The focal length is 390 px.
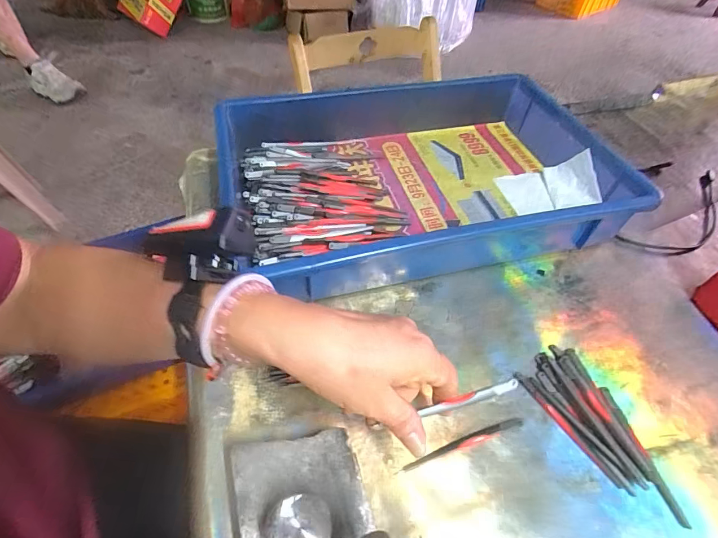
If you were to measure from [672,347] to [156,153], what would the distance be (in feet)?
5.43

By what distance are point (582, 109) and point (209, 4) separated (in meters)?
2.46

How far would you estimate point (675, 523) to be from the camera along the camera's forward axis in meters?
0.28

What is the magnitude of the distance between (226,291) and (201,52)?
93.51 inches

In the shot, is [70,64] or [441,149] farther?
[70,64]

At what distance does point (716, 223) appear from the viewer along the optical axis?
484mm

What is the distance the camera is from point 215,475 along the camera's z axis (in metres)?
0.29

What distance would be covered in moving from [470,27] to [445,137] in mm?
2018

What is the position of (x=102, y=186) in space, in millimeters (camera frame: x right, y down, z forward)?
(-888, -284, 1361)

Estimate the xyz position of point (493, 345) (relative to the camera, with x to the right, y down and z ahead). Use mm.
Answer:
(124, 71, 363)

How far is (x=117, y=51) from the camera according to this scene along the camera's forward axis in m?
2.04

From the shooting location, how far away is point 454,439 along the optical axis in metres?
0.31

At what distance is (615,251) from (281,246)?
0.37m

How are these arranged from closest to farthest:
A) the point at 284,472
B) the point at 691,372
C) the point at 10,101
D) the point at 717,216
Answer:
1. the point at 284,472
2. the point at 691,372
3. the point at 717,216
4. the point at 10,101

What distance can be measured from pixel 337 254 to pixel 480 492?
21.1 centimetres

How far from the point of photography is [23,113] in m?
1.71

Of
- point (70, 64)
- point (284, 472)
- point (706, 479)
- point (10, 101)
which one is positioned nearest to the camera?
point (284, 472)

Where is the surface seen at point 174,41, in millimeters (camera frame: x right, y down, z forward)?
(-1047, -1294, 2236)

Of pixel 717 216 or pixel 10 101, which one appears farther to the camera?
pixel 10 101

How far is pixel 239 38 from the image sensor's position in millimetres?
2133

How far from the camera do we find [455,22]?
2155mm

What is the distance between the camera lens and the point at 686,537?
10.69 inches

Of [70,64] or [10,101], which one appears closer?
[10,101]
